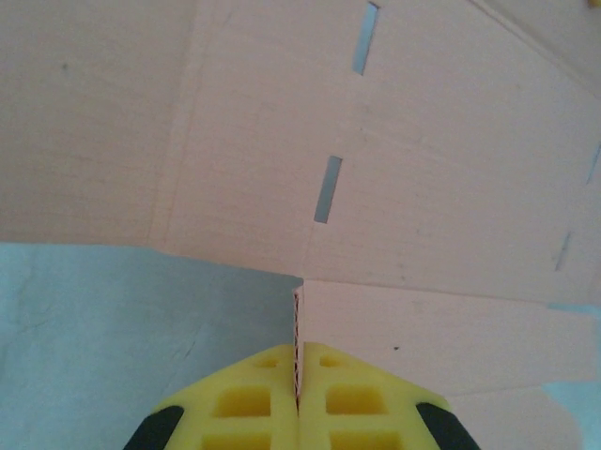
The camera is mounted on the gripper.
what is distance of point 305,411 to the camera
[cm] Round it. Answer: 6 cm
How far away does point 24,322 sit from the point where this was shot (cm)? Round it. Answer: 16 cm
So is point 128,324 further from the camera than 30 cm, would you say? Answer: No
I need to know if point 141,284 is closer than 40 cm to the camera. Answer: Yes
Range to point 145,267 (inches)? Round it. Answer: 7 in
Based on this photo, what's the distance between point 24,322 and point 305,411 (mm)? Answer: 156 mm
